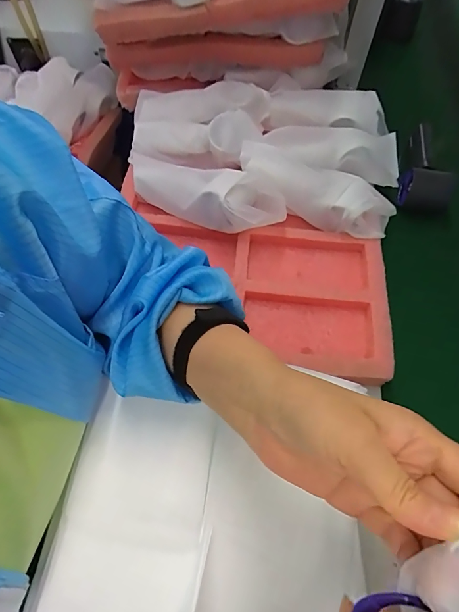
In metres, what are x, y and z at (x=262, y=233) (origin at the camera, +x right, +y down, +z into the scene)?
(0.042, -0.090, 0.459)

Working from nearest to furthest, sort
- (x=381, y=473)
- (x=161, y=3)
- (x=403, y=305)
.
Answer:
(x=381, y=473) → (x=161, y=3) → (x=403, y=305)

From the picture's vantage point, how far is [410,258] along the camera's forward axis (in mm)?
686

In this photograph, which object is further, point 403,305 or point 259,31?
point 403,305

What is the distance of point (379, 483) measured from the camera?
0.170m

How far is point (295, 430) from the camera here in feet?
0.636

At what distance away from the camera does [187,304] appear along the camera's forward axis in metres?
0.299

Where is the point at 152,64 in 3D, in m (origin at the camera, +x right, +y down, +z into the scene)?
(-0.124, -0.386, 0.585)

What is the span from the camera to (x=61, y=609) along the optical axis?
10.86 inches

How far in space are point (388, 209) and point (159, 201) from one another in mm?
287

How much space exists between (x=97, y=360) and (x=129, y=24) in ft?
1.512

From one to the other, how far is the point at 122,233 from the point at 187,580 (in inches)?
11.16

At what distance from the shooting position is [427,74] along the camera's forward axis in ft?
2.874

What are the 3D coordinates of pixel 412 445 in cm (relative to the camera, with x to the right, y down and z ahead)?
(9.4, 7.2, 18.8)

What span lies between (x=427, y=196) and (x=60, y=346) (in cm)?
49.7

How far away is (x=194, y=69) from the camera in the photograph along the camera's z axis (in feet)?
1.908

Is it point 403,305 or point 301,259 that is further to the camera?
point 403,305

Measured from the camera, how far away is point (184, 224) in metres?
0.461

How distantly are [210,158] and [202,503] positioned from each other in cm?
41.0

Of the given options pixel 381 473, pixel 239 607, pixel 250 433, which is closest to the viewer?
pixel 381 473

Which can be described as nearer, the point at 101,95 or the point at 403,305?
the point at 101,95

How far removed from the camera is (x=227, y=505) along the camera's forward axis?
317 millimetres

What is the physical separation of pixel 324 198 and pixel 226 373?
0.942 ft
